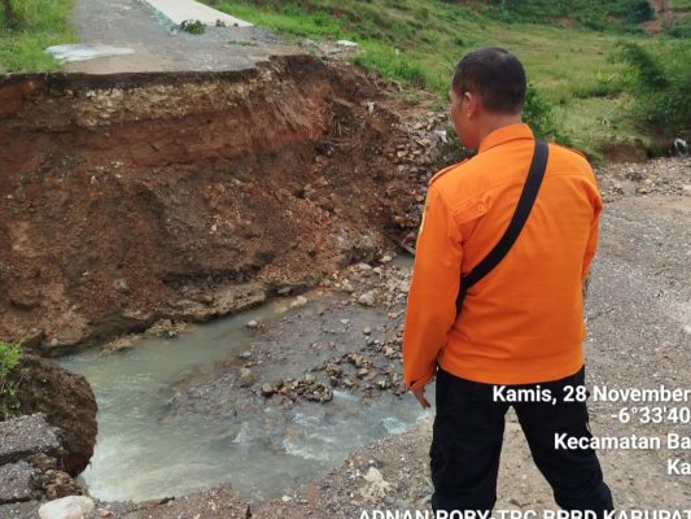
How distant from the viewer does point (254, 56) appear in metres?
9.44

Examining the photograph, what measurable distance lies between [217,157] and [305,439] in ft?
14.0

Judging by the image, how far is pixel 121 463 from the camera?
5.27 metres

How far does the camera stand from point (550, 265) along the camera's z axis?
236 centimetres

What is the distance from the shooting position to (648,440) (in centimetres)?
465

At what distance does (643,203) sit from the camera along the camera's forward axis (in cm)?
994

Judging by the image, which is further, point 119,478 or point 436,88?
point 436,88

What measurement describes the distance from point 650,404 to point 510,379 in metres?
3.32

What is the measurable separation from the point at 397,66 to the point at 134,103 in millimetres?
5244

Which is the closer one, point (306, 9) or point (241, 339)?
point (241, 339)

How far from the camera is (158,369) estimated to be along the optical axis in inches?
270

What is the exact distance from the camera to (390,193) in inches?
376

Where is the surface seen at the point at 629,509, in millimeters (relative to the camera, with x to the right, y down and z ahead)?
(1661, 1461, 3967)

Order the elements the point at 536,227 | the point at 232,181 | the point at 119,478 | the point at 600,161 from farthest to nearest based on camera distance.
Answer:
1. the point at 600,161
2. the point at 232,181
3. the point at 119,478
4. the point at 536,227

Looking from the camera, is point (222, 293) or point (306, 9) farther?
point (306, 9)

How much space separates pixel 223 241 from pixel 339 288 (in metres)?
1.47

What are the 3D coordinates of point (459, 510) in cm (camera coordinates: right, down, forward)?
(44, 97, 265)

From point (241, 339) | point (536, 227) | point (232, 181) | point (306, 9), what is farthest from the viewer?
point (306, 9)

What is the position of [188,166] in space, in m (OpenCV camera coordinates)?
(-1.87, -1.11, 8.39)

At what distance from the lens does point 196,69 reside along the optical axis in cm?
836

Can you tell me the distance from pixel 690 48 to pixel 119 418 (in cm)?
1230

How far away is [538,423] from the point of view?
8.50ft

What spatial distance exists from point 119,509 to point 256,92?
599cm
